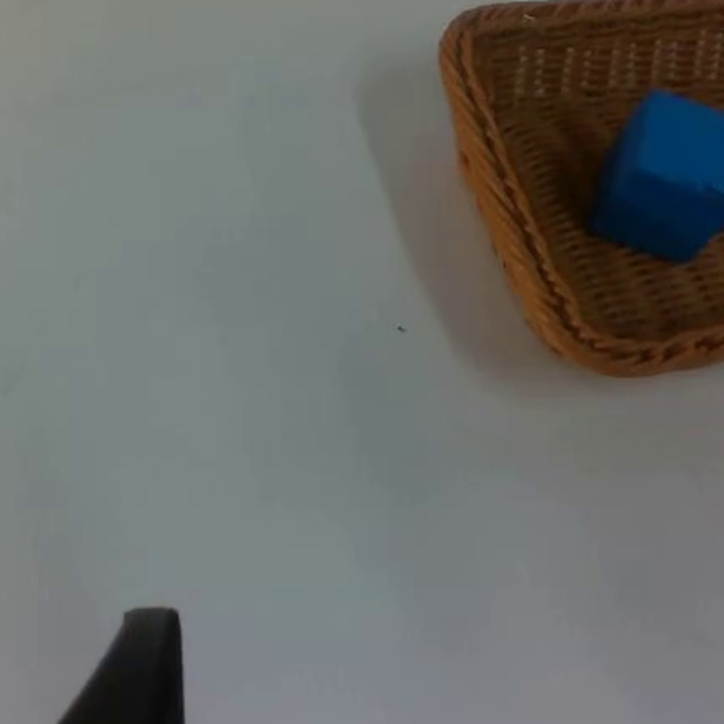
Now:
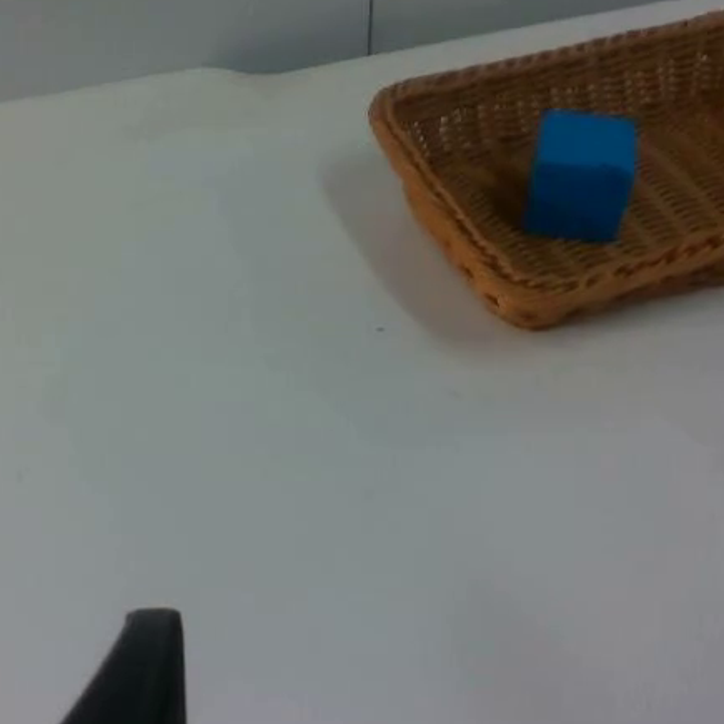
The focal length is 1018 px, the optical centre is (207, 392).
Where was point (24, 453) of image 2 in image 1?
out of view
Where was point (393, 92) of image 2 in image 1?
[475, 22]
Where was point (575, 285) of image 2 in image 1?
[650, 355]
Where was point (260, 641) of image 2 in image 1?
out of view
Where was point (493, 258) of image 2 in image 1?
[560, 300]
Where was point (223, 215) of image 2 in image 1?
[234, 129]
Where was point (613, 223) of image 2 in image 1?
[695, 247]
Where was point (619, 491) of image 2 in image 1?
[639, 594]
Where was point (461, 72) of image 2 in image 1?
[560, 6]
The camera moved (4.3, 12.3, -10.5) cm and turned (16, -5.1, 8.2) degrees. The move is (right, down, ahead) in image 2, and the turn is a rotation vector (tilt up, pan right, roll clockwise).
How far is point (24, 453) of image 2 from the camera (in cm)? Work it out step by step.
Match in image 1: out of view, so can't triangulate
Depth by eye ~ 52.4 cm
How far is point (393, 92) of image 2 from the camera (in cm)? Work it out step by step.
Match in image 1: (475, 22)
Lens distortion: small
Corrected for the turn = (475, 22) rotated by (-16, 5.1, -8.2) degrees = (520, 277)
Shift in y = 277 - 92 = 185 px
Pixels from centre = 277 - 392 = -115 px
Depth = (focal length * move down - pixels from centre * move ahead) / shift = (1018 * 12.3 - (-115) * (-10.5)) / 185 = (12521.4 - 1207.5) / 185 = 11313.9 / 185 = 61.2 cm
